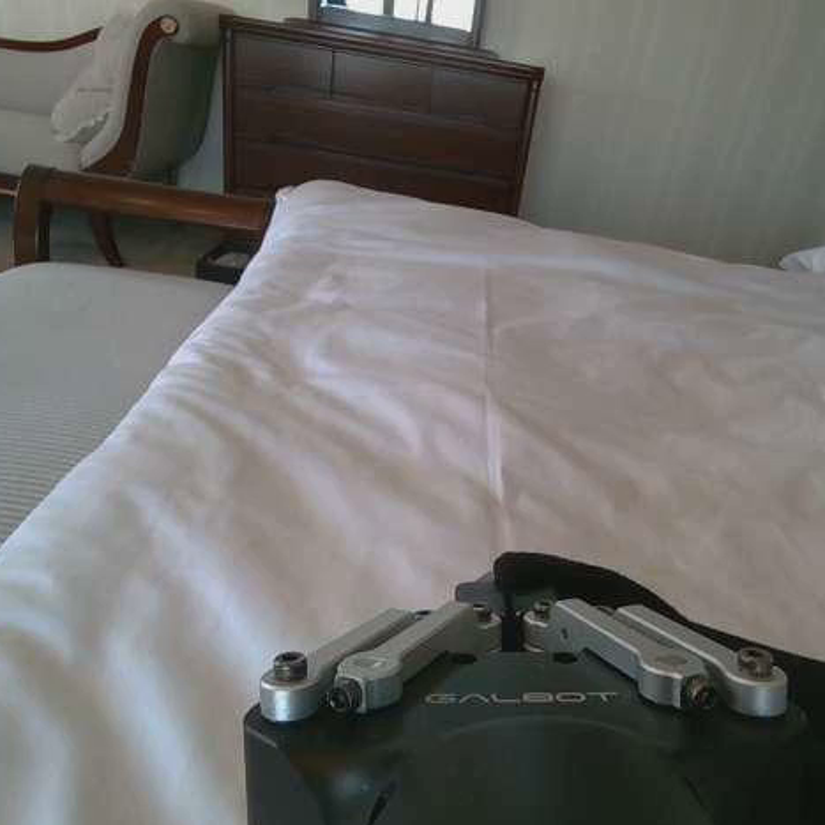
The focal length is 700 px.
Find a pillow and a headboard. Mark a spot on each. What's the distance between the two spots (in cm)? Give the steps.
Pillow: at (80, 113), depth ≈ 248.6 cm
Headboard: at (386, 113), depth ≈ 255.1 cm
Difference across the image ≈ 109.3 cm
Depth difference = 255.1 - 248.6 = 6.5 cm
Total distance = √(difference across the image² + depth difference²) = √(109.3² + 6.5²) = 109.5 cm
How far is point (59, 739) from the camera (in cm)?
29.1
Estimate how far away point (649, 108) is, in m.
2.991
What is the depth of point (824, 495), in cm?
56.4
